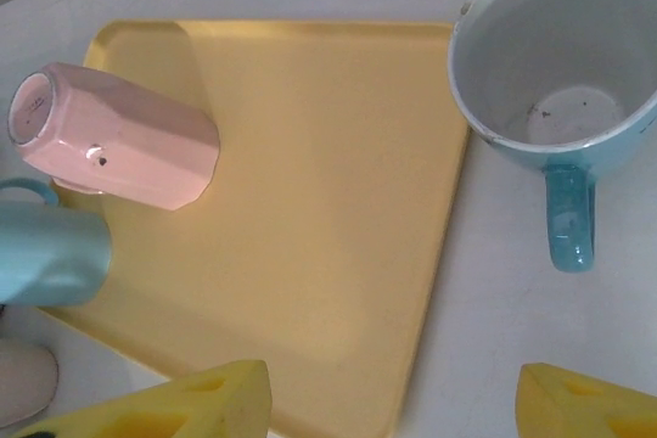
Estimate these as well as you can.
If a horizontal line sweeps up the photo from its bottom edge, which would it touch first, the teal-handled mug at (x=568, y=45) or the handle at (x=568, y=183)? the handle
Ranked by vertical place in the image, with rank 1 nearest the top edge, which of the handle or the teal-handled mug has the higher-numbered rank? the handle
